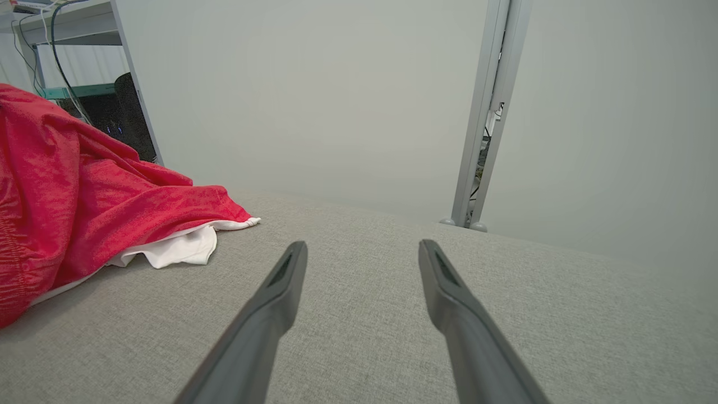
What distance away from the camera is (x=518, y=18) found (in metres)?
0.457

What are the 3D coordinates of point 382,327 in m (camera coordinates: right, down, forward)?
(0.020, 0.094, 0.206)

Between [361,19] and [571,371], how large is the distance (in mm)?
623

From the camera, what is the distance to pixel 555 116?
0.490 metres

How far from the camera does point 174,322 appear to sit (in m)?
0.207

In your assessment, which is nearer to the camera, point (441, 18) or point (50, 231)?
point (50, 231)

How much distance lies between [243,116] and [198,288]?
62.6cm

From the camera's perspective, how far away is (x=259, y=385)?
6.2 cm

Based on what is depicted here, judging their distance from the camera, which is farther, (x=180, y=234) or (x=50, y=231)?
(x=180, y=234)

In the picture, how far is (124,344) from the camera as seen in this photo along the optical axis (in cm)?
19.0

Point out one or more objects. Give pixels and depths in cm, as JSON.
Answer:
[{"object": "garment", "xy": [84, 191], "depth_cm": 25.8}]

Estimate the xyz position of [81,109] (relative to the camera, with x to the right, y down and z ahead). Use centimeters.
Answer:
(-124.3, -42.0, 120.3)

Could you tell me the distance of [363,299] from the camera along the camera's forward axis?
0.761 feet

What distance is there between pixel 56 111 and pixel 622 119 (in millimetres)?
763

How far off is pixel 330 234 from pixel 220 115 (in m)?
0.638

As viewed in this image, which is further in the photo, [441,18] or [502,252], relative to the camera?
[441,18]

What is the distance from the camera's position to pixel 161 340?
194 millimetres

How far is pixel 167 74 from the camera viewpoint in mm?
795
